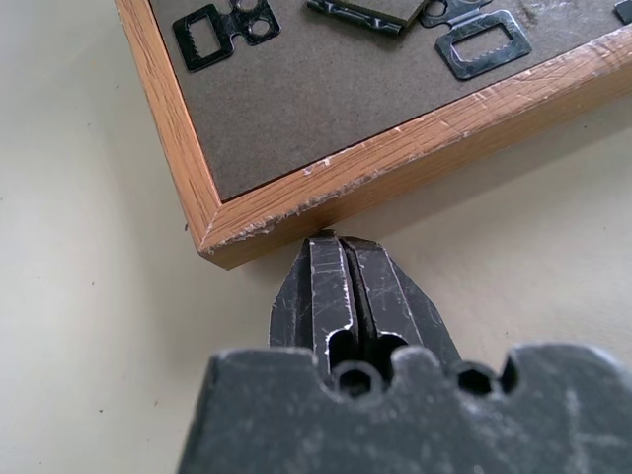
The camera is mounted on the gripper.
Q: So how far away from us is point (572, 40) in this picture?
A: The depth is 3.9 in.
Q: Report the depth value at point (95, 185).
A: The camera is 5.6 in from point (95, 185).
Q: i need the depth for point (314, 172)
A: It's 3.8 in away.
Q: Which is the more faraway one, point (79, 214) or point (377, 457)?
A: The farther one is point (79, 214).
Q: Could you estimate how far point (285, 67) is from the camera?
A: Depth: 4.3 in.
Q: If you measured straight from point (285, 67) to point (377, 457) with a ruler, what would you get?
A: Around 3.9 in, point to point.
